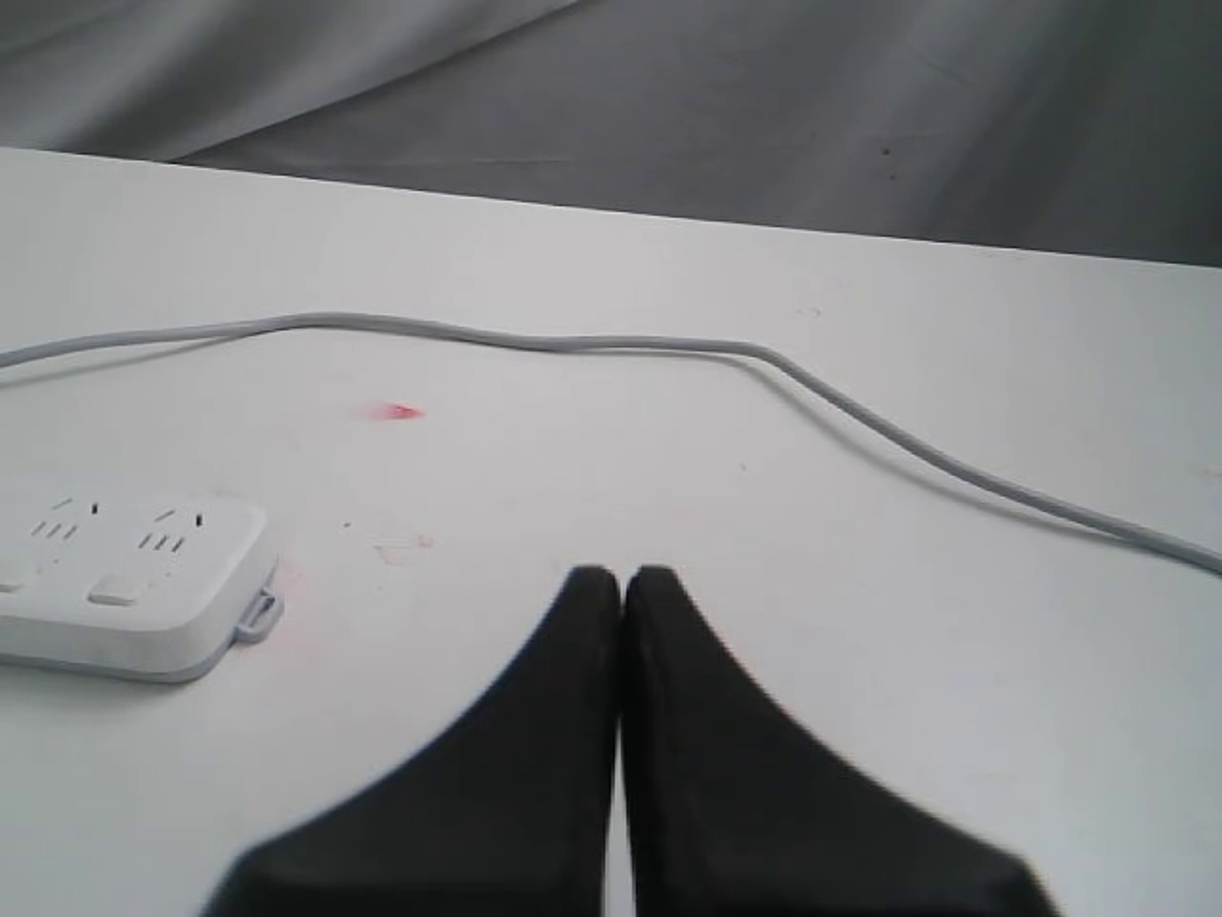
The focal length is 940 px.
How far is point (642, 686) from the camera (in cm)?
9.2
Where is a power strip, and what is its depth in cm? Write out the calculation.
Position in the image: (138, 583)
Edges: (129, 676), (146, 493)
Size in the image = sqrt((146 - 129)**2 + (676 - 493)**2) = 184 px
True size ~ 7.0 cm
Distance = focal length * true size / size in the image = 940 * 7.0 / 184 = 35.8 cm
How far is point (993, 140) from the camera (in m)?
1.16
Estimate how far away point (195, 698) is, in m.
0.33
